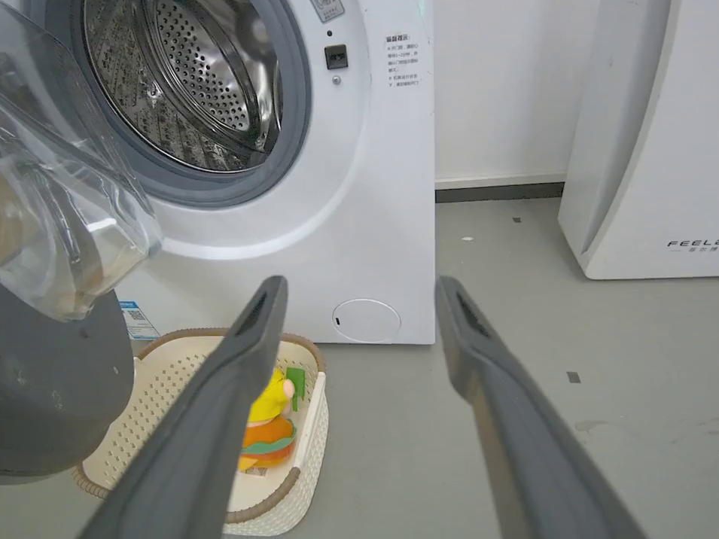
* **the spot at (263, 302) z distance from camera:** 10.0 centimetres
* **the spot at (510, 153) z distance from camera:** 91.0 centimetres
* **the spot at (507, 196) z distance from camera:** 98.1 centimetres
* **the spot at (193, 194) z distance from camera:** 51.1 centimetres
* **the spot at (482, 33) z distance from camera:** 75.0 centimetres
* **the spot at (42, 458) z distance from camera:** 19.7 centimetres
